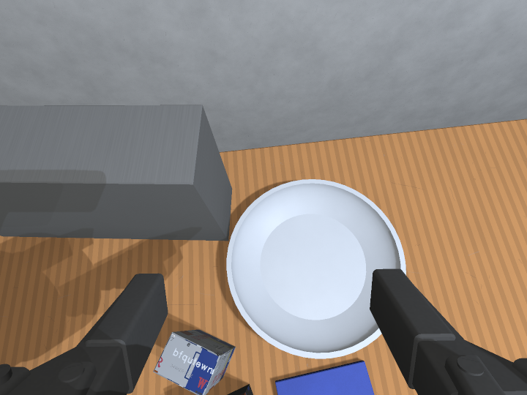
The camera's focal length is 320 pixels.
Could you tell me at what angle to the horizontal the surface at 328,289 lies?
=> 0°.
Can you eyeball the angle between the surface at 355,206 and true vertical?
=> 50°.
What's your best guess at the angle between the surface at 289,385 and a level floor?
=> 0°.
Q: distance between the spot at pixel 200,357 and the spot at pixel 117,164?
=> 0.132 m.
